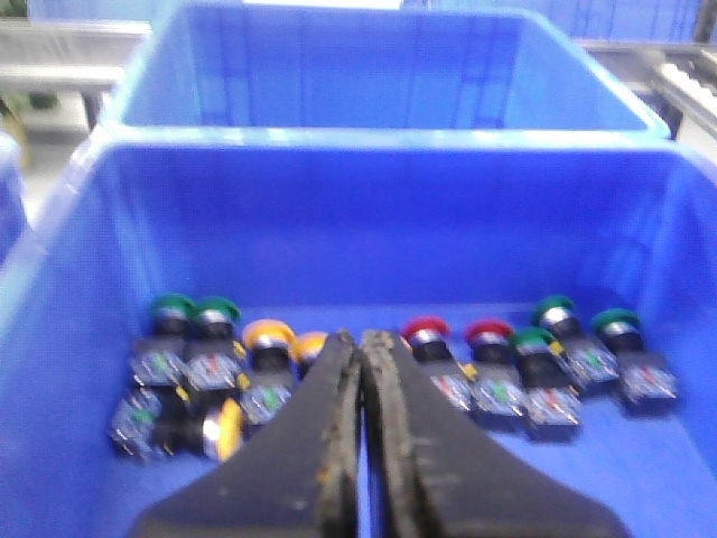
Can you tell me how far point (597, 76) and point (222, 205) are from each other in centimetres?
34.0

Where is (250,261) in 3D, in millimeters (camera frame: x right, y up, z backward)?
(-83, -12, -422)

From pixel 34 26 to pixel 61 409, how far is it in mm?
792

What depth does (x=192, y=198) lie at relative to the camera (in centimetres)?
38.4

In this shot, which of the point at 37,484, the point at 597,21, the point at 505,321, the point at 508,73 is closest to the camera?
the point at 37,484

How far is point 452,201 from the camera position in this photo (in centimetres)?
40.5

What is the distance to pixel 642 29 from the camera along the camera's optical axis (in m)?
1.069

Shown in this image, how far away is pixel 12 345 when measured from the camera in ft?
0.793

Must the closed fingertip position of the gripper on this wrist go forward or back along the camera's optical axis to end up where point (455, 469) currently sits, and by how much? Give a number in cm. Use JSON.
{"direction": "back", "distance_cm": 5.2}

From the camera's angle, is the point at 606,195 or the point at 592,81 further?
the point at 592,81

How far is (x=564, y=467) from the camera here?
373mm

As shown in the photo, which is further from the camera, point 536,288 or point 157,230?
point 536,288

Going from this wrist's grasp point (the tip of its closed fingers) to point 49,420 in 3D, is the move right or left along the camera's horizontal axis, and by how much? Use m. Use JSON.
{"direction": "left", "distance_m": 0.151}

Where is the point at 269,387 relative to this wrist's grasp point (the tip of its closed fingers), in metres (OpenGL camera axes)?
(-0.060, -0.061, -0.254)

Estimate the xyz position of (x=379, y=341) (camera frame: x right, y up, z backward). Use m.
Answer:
(0.004, -0.019, -0.108)

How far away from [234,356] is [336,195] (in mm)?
134

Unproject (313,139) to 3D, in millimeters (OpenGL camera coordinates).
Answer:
(-31, 72, -373)

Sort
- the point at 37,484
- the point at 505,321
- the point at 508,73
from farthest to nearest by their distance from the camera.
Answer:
the point at 508,73 > the point at 505,321 > the point at 37,484

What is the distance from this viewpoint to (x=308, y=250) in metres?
0.421

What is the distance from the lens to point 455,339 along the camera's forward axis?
1.472 ft

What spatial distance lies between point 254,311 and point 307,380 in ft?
1.216

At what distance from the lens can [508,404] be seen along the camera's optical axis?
0.376m

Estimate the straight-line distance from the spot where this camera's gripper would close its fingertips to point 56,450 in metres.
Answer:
0.233

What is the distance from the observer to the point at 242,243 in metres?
0.411

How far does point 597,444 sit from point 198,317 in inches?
11.71

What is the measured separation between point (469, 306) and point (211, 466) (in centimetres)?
24.1

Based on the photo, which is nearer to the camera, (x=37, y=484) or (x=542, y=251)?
(x=37, y=484)
